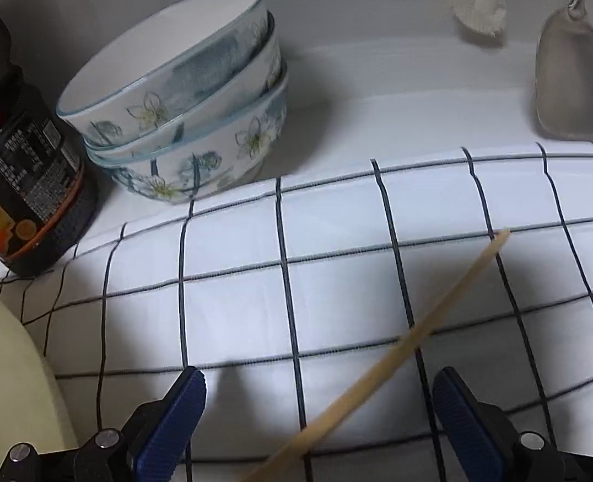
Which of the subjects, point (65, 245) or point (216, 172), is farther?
point (65, 245)

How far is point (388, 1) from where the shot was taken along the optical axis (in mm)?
192

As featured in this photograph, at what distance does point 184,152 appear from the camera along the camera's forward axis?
0.451ft

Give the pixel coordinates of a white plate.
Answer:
(5, 398)

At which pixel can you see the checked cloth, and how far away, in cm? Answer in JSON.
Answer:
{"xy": [330, 238], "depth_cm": 14.4}

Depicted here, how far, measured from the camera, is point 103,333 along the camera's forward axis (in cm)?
14.3

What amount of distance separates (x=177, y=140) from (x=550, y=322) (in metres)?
0.177

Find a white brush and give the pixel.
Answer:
(479,6)

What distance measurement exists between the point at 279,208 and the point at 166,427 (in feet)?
0.340

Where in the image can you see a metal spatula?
(578,73)

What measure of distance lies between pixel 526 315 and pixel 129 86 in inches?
7.23

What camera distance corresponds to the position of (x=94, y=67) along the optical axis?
0.150 meters

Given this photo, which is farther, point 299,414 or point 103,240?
point 103,240

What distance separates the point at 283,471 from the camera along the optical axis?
10.1cm

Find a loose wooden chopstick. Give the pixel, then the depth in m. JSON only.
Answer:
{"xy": [363, 387], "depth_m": 0.113}

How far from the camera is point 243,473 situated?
10.2 centimetres

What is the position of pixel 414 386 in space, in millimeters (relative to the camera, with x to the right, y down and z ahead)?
(43, 53, 112)

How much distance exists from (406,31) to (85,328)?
28.3cm

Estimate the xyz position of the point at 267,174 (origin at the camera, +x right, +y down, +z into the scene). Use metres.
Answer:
(-0.017, -0.040, 0.200)

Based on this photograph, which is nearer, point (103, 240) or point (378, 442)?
point (378, 442)

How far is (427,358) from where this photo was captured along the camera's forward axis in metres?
0.117

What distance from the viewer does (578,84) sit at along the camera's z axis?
13.7cm
